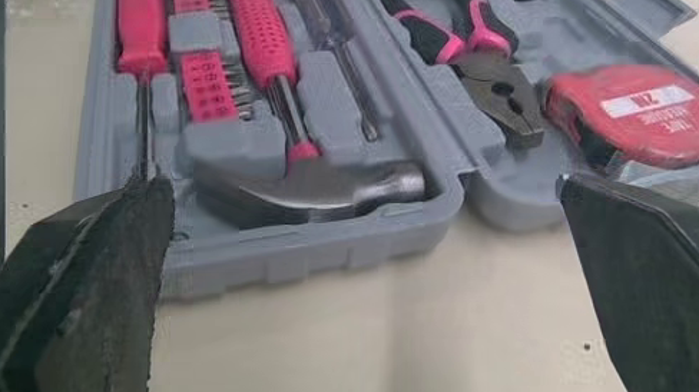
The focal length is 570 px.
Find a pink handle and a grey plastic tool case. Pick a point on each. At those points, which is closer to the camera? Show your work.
Pink handle: pixel (265, 43), depth ≈ 24.1 cm
Grey plastic tool case: pixel (570, 29), depth ≈ 27.4 cm
Depths: 24.1 < 27.4
Closer: pink handle
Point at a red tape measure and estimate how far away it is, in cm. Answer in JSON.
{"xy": [628, 112], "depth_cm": 21.3}
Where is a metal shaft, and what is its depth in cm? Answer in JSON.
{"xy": [320, 10], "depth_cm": 27.1}
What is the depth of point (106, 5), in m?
0.262
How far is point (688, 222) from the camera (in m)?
0.071
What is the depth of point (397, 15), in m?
0.267
